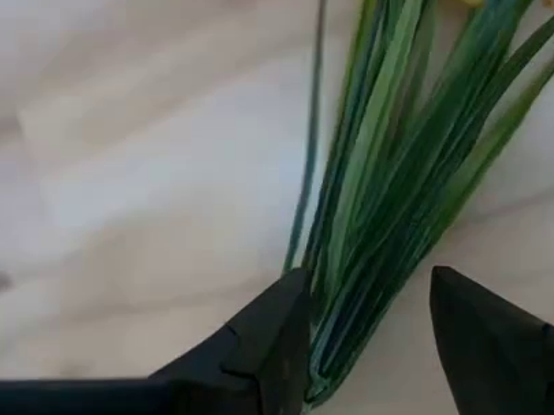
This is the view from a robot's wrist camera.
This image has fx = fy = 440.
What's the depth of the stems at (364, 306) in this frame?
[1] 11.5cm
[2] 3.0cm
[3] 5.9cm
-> 1
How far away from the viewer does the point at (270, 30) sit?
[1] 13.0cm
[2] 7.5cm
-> 1
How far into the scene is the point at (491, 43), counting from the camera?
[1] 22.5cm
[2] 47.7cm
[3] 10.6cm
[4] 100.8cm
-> 3
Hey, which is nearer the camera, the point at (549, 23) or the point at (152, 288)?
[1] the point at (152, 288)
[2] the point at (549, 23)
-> 2
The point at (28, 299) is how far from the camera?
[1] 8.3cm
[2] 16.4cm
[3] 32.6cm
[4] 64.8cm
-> 2
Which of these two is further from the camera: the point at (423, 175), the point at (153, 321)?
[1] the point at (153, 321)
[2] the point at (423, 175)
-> 1
